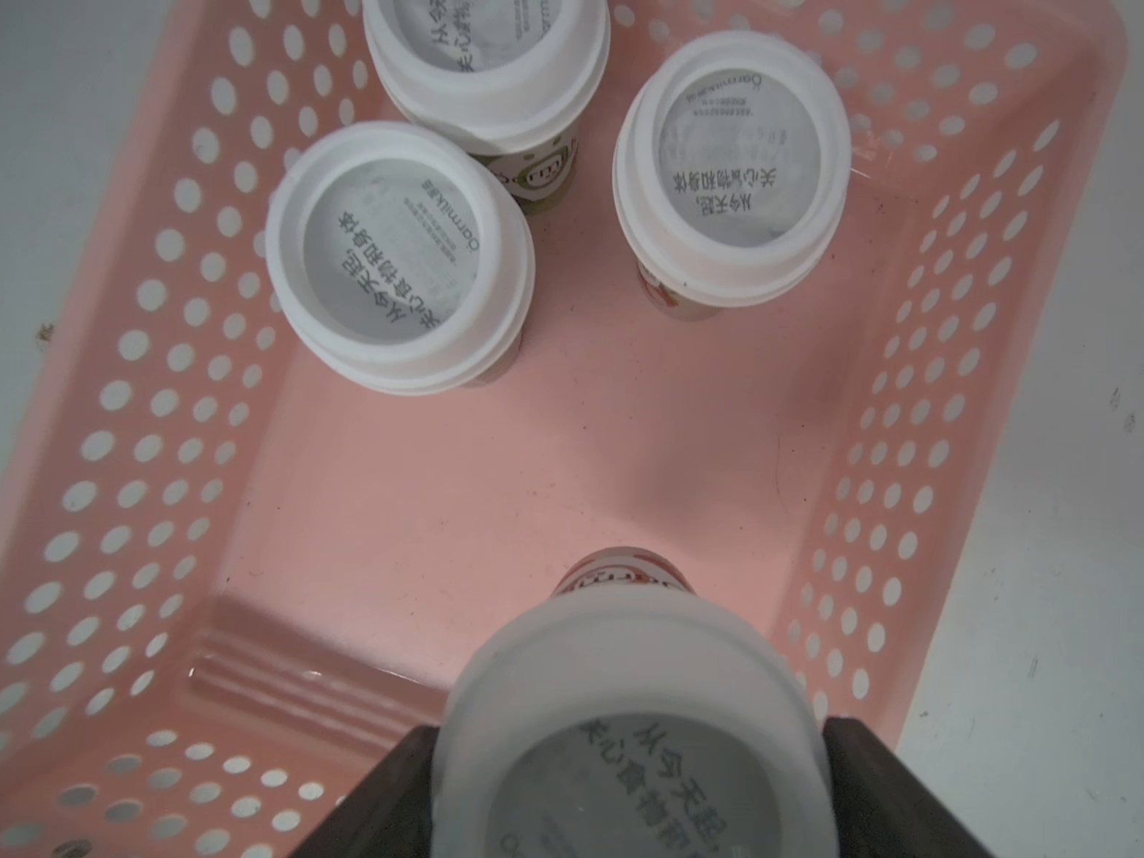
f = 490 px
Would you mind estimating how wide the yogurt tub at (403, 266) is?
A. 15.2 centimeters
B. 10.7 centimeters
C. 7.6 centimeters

C

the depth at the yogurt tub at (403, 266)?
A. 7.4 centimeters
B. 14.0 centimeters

B

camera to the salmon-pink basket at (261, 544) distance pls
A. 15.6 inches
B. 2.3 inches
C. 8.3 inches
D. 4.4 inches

C

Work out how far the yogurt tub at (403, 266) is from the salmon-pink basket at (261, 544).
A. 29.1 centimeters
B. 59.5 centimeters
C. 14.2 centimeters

C

